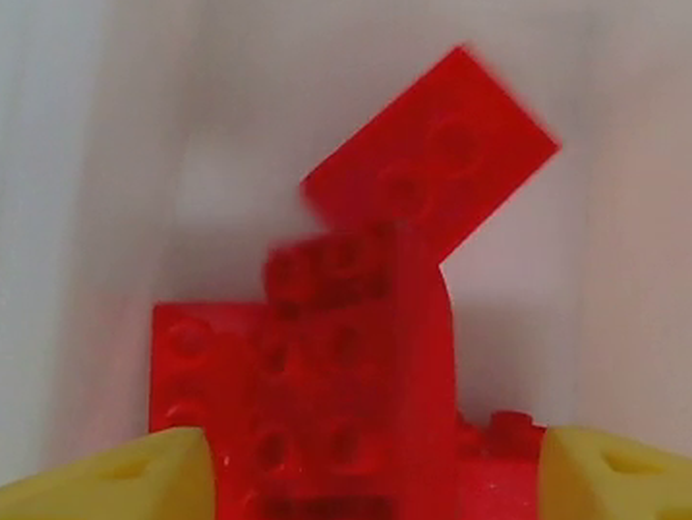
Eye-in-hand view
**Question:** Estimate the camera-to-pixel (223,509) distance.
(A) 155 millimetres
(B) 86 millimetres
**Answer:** (A) 155 millimetres

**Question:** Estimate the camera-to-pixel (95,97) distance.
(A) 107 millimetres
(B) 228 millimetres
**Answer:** (A) 107 millimetres

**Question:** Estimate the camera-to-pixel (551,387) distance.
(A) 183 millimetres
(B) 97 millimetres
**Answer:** (A) 183 millimetres

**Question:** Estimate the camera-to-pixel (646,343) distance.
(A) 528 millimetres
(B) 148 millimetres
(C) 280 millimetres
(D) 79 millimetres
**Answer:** (B) 148 millimetres

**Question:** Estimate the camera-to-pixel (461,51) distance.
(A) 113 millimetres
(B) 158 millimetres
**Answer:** (B) 158 millimetres

